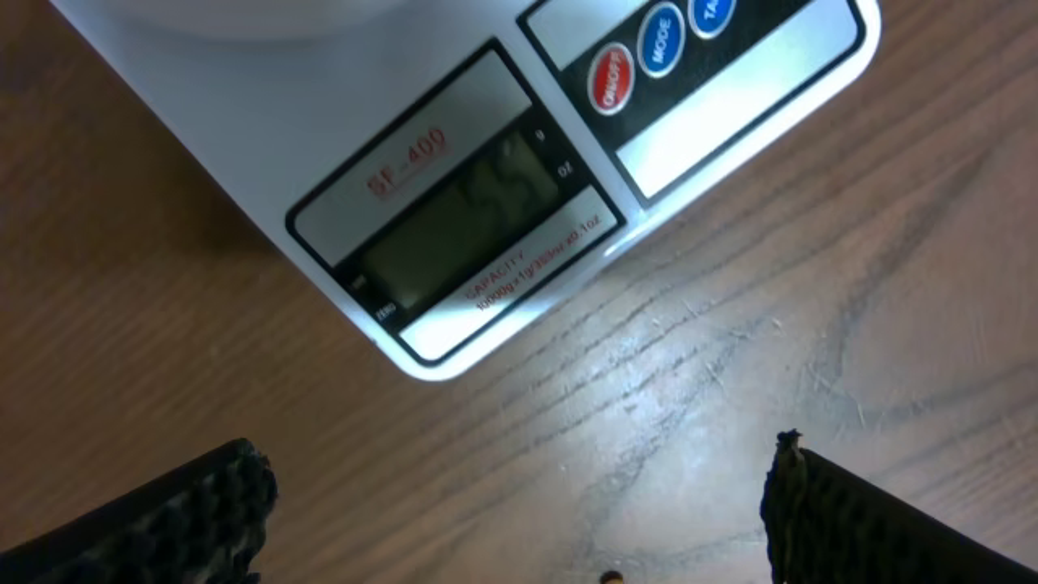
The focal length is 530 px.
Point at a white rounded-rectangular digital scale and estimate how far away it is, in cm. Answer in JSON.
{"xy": [459, 146], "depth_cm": 12.8}
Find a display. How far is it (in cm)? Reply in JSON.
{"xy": [495, 200], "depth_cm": 13.3}
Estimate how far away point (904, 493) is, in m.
0.182
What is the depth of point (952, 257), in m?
0.160
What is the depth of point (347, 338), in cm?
16.2
